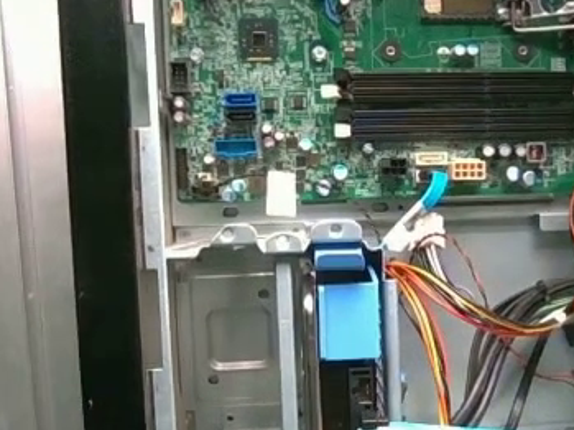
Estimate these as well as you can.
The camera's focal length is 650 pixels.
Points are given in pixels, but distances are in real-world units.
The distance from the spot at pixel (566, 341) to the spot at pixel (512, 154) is 4.7 inches.
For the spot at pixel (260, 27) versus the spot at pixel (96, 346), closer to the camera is the spot at pixel (96, 346).
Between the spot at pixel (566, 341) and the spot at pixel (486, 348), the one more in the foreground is the spot at pixel (486, 348).
